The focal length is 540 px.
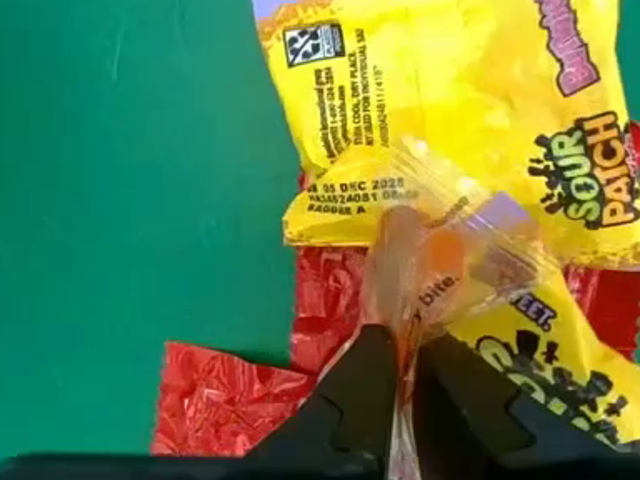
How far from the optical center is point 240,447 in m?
0.142

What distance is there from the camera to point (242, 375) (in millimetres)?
142

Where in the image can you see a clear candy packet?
(459,237)

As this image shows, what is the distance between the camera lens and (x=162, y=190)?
0.141 m

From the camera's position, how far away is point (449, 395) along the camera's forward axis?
71 millimetres

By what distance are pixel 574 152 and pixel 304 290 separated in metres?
0.069

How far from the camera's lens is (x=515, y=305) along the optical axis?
0.101 metres

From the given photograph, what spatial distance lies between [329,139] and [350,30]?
0.021 m

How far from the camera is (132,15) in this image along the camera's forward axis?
134mm

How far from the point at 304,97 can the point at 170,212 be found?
53 mm

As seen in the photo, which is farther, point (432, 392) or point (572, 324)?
point (572, 324)

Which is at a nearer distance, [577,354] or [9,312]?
[577,354]

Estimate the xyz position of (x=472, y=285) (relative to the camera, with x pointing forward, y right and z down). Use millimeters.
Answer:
(101, 29, 9)

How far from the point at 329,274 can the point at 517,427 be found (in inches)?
2.92

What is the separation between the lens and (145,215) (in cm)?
14.2

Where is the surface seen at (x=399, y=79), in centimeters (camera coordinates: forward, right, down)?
(10.5, 1.5, -3.1)

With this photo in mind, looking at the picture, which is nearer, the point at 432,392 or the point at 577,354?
the point at 432,392

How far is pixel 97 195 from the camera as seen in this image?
14.2cm
